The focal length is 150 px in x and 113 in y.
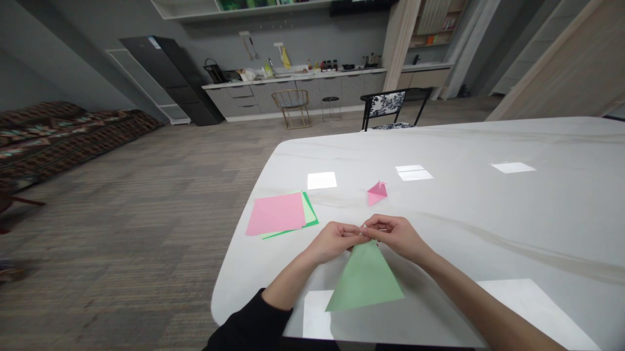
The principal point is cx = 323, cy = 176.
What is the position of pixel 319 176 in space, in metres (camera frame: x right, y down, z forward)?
(-0.015, -0.002, 0.552)

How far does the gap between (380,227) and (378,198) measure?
0.143 m

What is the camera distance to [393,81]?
2.592 m

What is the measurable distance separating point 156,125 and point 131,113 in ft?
1.732

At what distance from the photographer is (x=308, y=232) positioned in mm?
383

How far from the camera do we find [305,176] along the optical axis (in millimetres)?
556

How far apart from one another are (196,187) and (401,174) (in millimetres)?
3132

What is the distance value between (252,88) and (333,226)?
3631 mm

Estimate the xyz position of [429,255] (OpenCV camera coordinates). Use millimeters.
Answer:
(161, 160, 237)

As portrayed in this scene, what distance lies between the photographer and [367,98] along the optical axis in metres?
1.141

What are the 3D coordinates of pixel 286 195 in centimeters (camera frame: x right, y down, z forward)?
(-12.2, 7.7, 49.3)

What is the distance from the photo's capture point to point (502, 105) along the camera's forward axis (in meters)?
1.927

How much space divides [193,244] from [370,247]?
55.70 inches

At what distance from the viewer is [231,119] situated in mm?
3328

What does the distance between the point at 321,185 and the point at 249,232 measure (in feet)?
0.886

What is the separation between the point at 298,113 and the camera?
2563 mm

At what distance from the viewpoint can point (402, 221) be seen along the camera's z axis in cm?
27.8

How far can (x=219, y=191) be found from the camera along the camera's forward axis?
1.579 m
